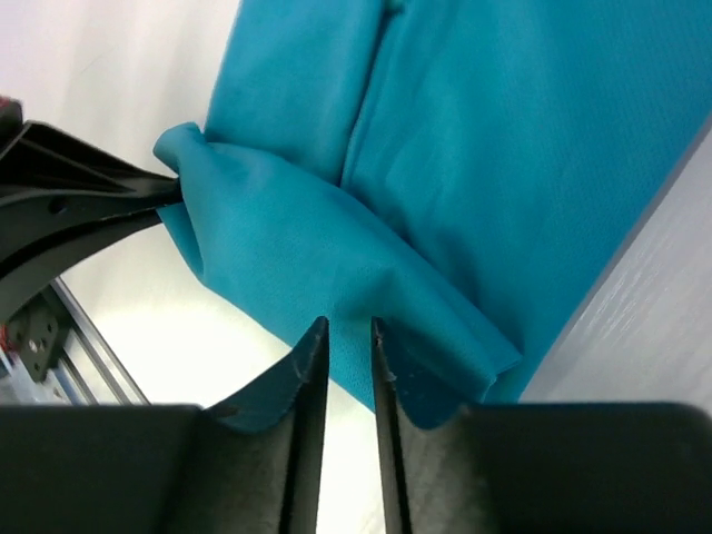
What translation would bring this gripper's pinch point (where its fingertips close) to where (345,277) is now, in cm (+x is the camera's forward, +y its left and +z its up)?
(0.8, 0.1, 1.7)

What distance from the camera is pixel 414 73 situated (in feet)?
0.564

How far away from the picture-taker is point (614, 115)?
137 mm

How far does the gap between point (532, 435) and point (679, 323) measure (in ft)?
0.450

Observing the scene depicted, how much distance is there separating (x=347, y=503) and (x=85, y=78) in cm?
34.8

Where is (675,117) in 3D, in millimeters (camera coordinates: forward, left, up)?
(130, -97, 46)

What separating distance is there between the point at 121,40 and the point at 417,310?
29.5 centimetres

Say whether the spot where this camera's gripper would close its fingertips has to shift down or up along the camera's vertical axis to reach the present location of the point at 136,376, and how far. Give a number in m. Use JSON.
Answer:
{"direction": "down", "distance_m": 0.053}

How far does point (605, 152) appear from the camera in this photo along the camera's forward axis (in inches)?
5.47

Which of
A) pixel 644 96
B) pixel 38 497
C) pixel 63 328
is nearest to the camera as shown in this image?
pixel 38 497

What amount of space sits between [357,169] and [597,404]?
162 mm

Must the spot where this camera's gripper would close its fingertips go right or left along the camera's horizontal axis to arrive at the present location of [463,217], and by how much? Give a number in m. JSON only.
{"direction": "right", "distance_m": 0.043}

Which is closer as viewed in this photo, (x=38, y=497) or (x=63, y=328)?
(x=38, y=497)

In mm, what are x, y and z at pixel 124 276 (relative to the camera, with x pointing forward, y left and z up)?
(302, 161, -6)

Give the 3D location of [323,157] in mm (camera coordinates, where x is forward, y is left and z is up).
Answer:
(191, 14, 49)

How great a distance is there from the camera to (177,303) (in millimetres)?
270

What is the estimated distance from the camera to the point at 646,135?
0.134 m

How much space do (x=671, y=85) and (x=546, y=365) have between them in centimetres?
9.8

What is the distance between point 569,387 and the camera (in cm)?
15.3

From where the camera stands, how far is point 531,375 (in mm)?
152

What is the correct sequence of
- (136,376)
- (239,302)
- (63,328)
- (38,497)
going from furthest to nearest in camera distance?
(63,328) > (136,376) > (239,302) > (38,497)

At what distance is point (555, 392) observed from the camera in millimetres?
155

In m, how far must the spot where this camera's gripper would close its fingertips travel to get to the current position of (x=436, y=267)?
0.044

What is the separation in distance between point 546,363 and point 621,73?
0.099m

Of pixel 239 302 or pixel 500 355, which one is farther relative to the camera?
pixel 239 302

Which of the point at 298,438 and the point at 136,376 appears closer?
the point at 298,438

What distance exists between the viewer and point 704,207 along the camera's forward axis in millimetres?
133
